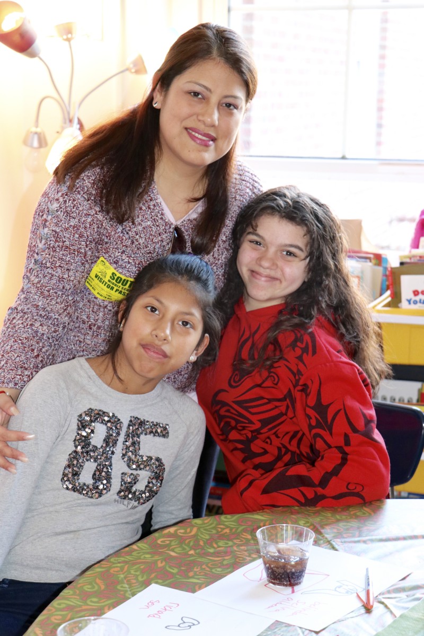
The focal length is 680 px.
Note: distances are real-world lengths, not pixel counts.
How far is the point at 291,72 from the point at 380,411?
8.04ft

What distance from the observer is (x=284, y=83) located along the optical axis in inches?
138

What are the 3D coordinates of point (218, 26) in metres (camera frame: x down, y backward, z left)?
(-0.65, -1.51, -0.01)

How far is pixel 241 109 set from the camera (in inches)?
59.8

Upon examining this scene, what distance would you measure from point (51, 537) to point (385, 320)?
1.49 metres

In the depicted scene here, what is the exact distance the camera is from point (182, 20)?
3.51 metres

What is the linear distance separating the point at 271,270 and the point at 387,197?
208cm

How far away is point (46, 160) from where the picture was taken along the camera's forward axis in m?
3.21

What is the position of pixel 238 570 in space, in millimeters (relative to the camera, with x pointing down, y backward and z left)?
(351, -950, -37)

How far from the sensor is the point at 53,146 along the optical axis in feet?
9.41

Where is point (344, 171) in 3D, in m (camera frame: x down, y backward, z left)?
(-0.74, -3.45, -0.67)

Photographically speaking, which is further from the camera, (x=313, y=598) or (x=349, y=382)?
(x=349, y=382)

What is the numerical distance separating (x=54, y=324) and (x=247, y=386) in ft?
1.44

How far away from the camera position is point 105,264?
59.7 inches

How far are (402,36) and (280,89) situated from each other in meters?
0.64

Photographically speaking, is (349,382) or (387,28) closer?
(349,382)

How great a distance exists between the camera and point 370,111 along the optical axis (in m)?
3.42

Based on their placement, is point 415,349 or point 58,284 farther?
point 415,349

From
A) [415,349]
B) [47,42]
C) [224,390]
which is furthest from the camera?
[47,42]

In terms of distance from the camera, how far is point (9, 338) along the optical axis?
55.9 inches

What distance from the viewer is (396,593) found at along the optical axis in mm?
892

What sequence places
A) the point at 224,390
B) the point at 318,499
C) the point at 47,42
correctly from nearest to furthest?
the point at 318,499, the point at 224,390, the point at 47,42

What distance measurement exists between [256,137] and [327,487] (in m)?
2.69
